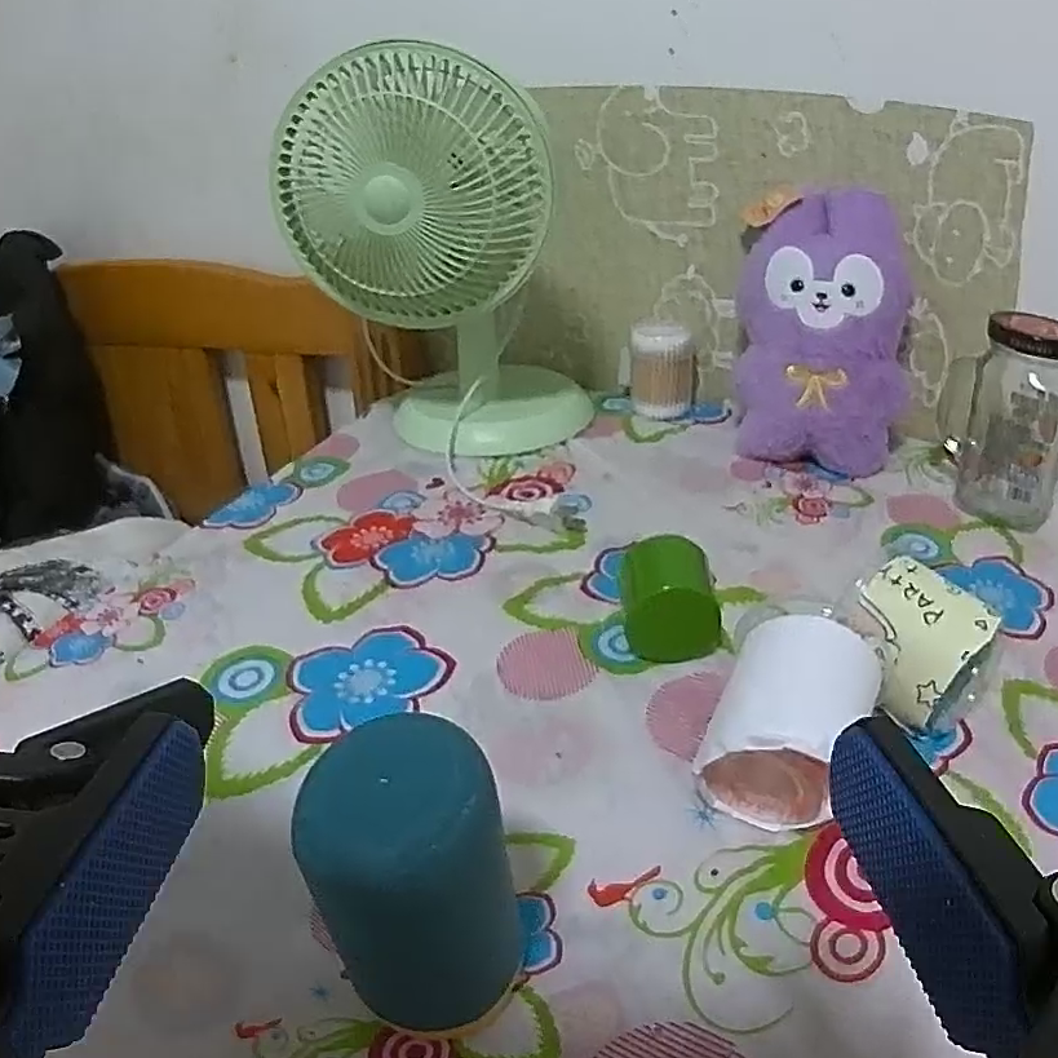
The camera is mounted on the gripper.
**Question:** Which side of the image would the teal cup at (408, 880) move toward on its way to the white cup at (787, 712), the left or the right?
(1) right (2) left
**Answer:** (1) right

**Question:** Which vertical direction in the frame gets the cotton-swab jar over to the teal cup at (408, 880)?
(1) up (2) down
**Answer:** (2) down

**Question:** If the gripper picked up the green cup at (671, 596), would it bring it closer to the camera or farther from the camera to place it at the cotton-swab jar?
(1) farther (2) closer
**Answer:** (1) farther

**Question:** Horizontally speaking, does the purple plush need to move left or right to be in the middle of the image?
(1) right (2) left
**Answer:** (2) left

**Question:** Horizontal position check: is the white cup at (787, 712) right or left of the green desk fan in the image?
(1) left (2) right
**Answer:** (2) right

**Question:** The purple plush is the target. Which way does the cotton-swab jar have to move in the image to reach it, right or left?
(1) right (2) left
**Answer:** (1) right

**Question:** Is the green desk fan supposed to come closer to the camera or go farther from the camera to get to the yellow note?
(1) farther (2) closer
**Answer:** (2) closer

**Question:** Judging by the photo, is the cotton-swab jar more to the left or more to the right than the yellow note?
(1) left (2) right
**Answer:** (1) left

